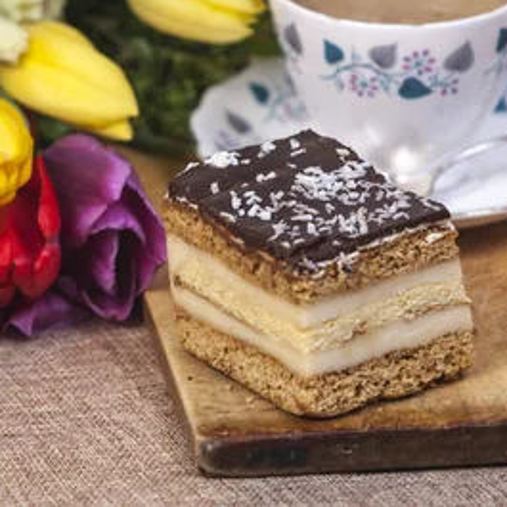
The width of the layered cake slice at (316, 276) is 7.2 cm.
